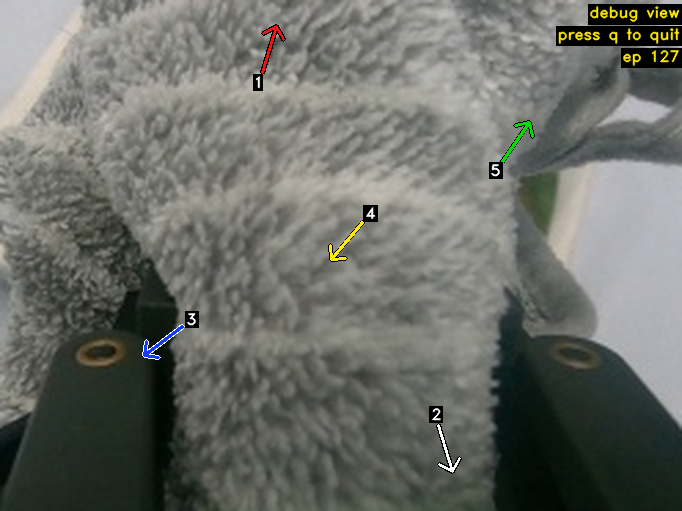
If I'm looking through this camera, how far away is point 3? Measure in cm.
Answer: approximately 7.4 cm
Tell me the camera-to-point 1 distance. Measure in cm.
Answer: approximately 7.3 cm
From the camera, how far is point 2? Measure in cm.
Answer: approximately 6.8 cm
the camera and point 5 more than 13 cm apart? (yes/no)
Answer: no
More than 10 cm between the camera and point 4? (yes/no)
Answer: no
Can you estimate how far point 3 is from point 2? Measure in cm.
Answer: approximately 3.9 cm
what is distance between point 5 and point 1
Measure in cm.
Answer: approximately 3.7 cm
